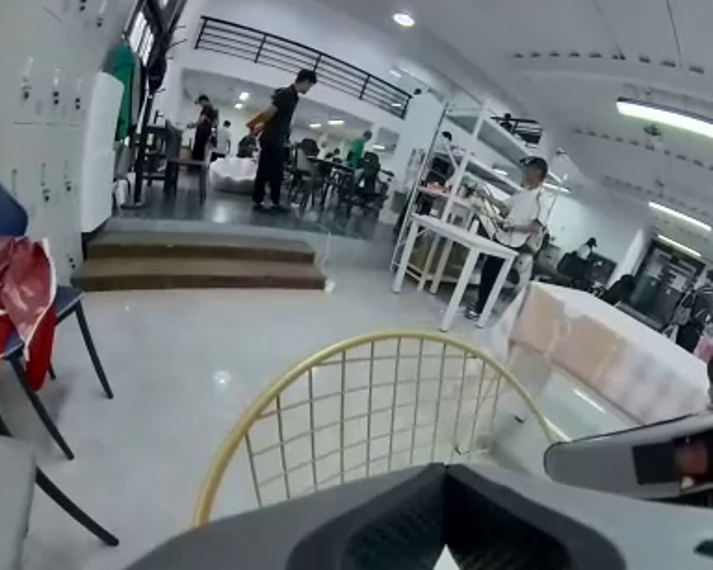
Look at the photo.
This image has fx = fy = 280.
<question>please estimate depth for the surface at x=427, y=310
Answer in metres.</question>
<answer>2.43 meters</answer>
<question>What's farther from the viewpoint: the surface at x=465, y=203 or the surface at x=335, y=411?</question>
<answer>The surface at x=465, y=203</answer>
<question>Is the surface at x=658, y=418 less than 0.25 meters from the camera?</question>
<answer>No</answer>
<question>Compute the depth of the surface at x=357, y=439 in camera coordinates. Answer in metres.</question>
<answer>1.07 meters</answer>
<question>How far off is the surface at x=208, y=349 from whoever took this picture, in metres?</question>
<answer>1.37 meters</answer>
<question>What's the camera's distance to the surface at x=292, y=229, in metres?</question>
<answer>2.78 meters</answer>
